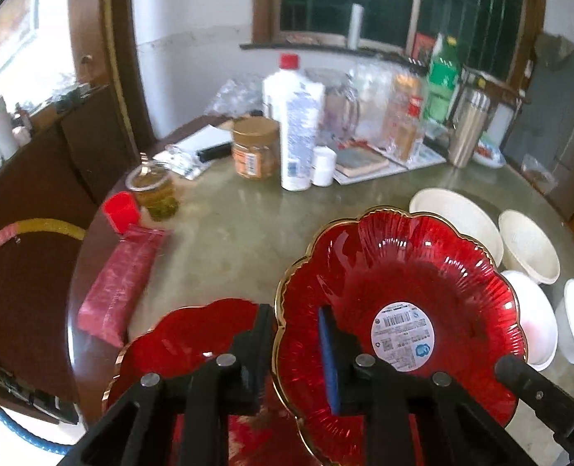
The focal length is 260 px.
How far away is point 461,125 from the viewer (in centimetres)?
41.8

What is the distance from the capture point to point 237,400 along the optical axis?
0.06 metres

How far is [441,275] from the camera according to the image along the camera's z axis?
14.6 cm

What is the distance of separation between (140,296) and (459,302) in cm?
32.2

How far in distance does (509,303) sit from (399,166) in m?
0.37

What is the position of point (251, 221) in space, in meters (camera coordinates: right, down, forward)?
(-0.049, -0.016, 0.351)

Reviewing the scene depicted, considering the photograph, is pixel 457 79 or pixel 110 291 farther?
pixel 457 79

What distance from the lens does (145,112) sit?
127.0 cm

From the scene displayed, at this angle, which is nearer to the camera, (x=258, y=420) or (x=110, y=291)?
(x=258, y=420)

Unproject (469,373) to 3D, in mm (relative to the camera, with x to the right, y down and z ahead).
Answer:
(110, 84, 106)

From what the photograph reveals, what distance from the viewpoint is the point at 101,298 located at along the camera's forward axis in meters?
0.25

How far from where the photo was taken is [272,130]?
32.9 cm

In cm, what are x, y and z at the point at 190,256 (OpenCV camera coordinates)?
(-12.4, 2.9, 31.0)

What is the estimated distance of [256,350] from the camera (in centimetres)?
8.3

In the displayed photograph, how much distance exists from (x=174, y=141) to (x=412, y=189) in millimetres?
506

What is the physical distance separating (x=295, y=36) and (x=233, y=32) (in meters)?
0.36

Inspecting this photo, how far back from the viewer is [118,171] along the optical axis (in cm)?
114.8

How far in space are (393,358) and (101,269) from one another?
0.35 meters

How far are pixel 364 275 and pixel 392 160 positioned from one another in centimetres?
37.4

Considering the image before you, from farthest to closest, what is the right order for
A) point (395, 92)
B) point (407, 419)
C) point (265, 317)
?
point (395, 92) > point (265, 317) > point (407, 419)

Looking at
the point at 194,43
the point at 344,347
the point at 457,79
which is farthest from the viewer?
the point at 194,43

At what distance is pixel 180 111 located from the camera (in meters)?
1.48
